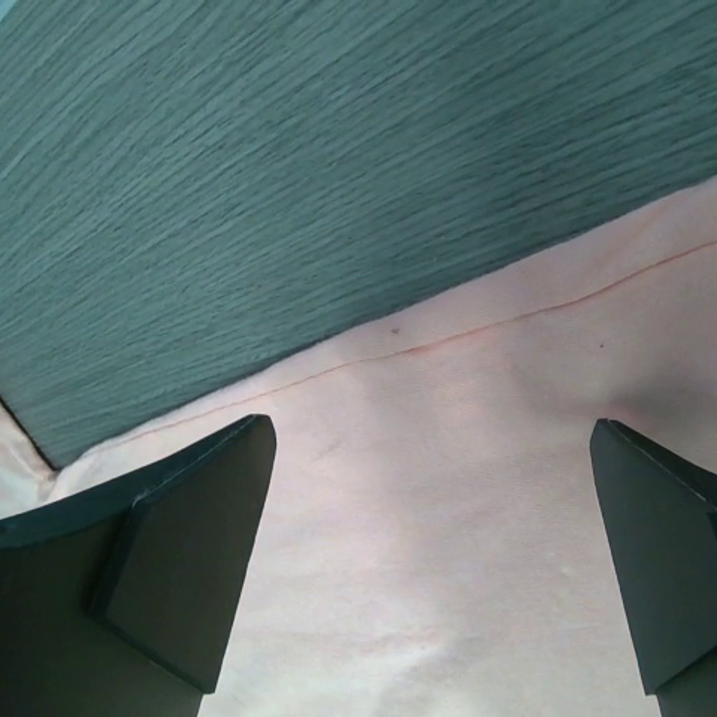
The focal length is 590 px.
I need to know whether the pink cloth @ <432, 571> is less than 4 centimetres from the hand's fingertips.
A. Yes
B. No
B.
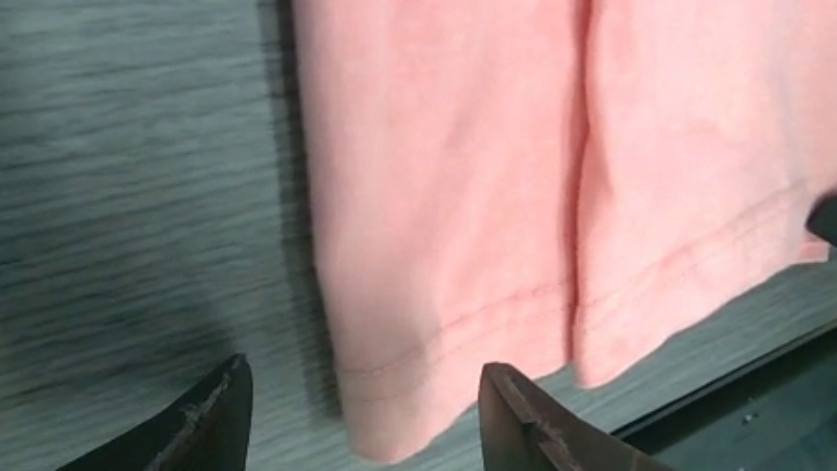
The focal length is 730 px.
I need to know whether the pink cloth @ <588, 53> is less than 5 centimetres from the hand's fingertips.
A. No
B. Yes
A.
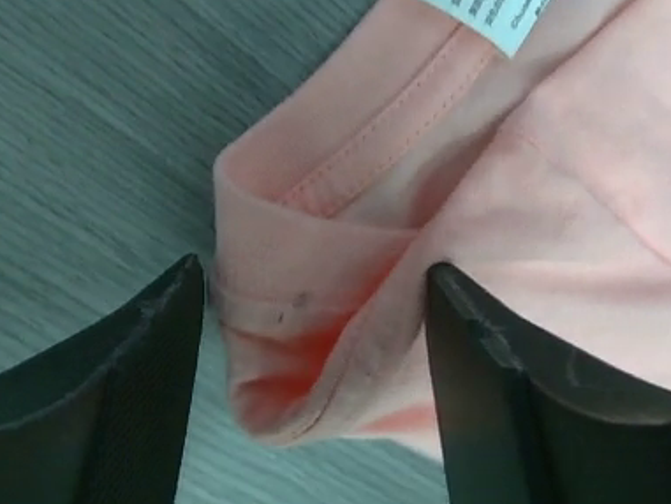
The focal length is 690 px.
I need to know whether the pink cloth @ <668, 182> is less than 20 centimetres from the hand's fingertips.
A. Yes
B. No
A.
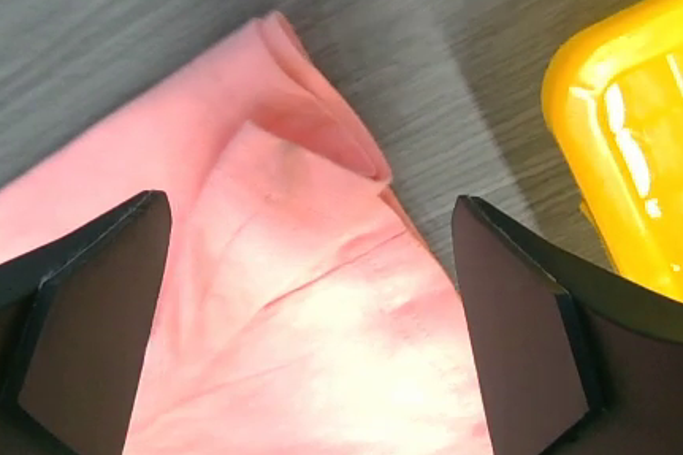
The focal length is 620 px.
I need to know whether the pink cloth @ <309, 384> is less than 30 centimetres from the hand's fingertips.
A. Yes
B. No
A.
